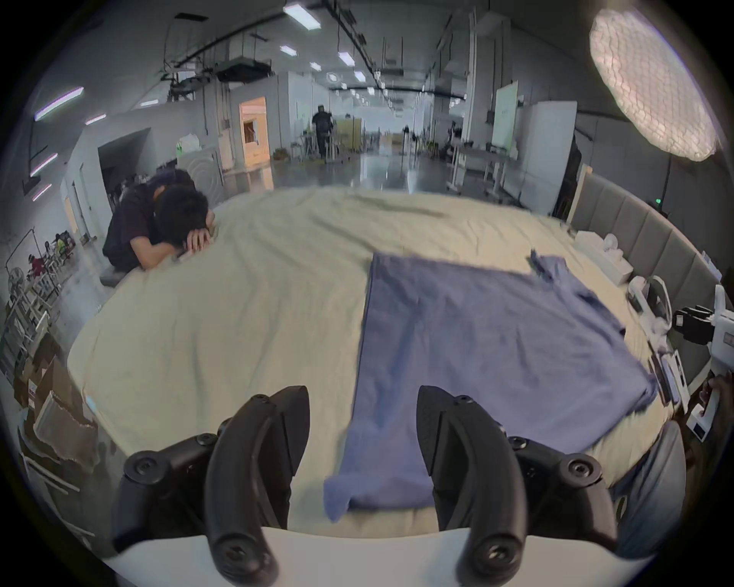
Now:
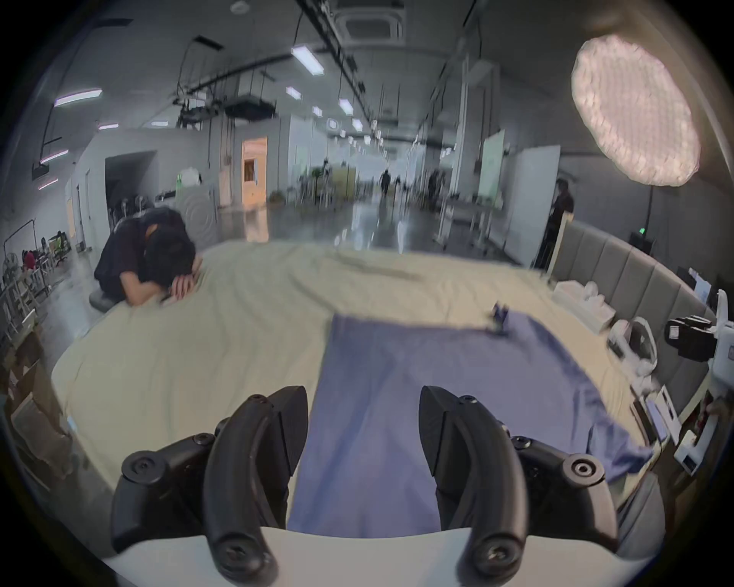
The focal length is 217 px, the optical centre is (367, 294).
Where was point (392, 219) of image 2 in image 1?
[402, 169]
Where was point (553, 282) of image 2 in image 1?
[572, 231]
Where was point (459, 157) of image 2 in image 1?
[470, 107]
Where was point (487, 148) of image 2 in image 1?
[500, 99]
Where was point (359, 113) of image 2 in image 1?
[361, 65]
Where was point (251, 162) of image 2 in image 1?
[250, 123]
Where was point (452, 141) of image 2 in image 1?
[461, 91]
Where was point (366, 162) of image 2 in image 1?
[371, 114]
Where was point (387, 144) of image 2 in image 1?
[393, 94]
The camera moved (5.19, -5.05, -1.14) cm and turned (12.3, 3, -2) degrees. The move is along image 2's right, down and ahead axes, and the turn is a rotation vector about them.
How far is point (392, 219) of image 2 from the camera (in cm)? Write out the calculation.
In image 1: (402, 169)
Lens distortion: too large to triangulate
Depth ≈ 475.9 cm
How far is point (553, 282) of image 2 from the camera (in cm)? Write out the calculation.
In image 1: (572, 231)
Lens distortion: too large to triangulate
Depth ≈ 91.3 cm
